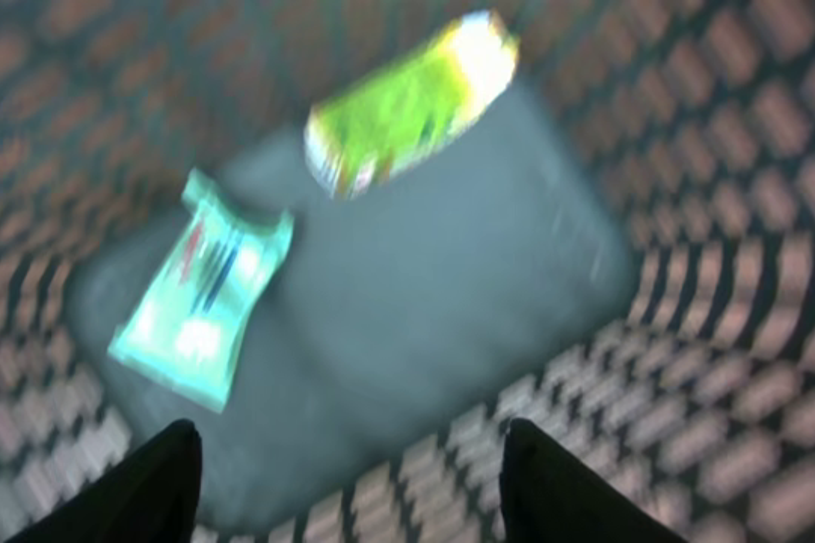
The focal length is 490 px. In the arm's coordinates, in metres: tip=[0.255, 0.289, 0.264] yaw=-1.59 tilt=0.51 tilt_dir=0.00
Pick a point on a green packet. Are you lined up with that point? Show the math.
Green packet: pixel (181, 334)
Where the gripper would land: (343, 339)
Gap right in the image ≈ -0.105 m
Gap up in the image ≈ 0.003 m
Image right, in the arm's axes = (cos(yaw), sin(yaw)) = (cos(-1.59), sin(-1.59)) = (-0.019, -1.000)
Image up, in the arm's axes = (-sin(yaw), cos(yaw)) = (1.000, -0.019)
Move = gap right · image right + gap up · image up = -0.105 · (-0.019, -1.000) + 0.003 · (1.000, -0.019) = (0.005, 0.105) m
Target = tip + move = (0.255, 0.289) + (0.005, 0.105) = (0.260, 0.394) m
Distance to move = √(0.005² + 0.105²) = 0.105 m
Lined up (within 0.02 m)? 0.105 ≥ 0.02, so no
